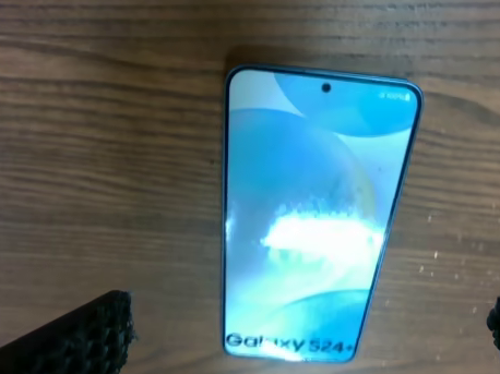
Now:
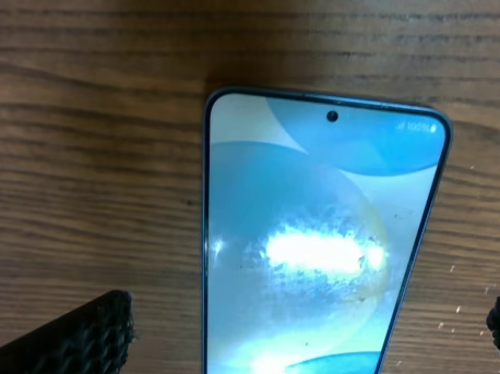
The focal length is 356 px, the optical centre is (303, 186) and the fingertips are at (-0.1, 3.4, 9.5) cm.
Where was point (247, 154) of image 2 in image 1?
[259, 120]
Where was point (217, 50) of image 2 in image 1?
[234, 35]
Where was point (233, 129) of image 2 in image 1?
[247, 98]
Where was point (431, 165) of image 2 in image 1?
[407, 127]
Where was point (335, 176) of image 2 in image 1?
[329, 137]
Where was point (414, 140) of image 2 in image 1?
[392, 107]
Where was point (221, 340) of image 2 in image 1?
[237, 283]
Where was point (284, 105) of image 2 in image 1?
[288, 79]
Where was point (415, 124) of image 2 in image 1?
[393, 94]
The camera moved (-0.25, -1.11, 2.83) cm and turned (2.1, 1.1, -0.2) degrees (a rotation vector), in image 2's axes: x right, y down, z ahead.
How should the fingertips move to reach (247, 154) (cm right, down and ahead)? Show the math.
Match in image 1: (259, 120)
Lens distortion: small
Corrected for the turn = (259, 120) rotated by (-2.1, -1.1, 0.2) degrees = (253, 133)
Parallax in y = 133 - 154 = -21 px
Pixels from centre = 133 - 186 = -53 px
Depth = (focal length · move down - pixels from centre · move ahead) / parallax = (356 · (-1.11) - (-53) · 2.83) / (-21) = (-395.16 - (-149.99)) / (-21) = -245.17 / (-21) = 11.7 cm
Right of the camera = (x - centre x) · depth / focal length = (247 - 303) · 11.7 / 356 = -1.8 cm
Down from the camera = (y - centre y) · depth / focal length = (154 - 186) · 11.7 / 356 = -1.1 cm
Offset = (right, down, depth) - fingertips = (-1.8, -1.1, 11.7) - (-0.1, 3.4, 9.5) = (-1.7, -4.5, 2.2) cm
Is that point where the fingertips would close? no
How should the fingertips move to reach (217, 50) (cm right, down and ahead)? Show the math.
Match in image 1: (234, 35)
Lens distortion: small, but the parallax is too slight for a reliable depth
Depth ≈ 10.4 cm
Right of the camera = (x - centre x) · depth / focal length = (217 - 303) · 10.4 / 356 = -2.5 cm
Down from the camera = (y - centre y) · depth / focal length = (50 - 186) · 10.4 / 356 = -4.0 cm
Offset = (right, down, depth) - fingertips = (-2.5, -4.0, 10.4) - (-0.1, 3.4, 9.5) = (-2.4, -7.4, 0.9) cm
Is that point where the fingertips would close? no
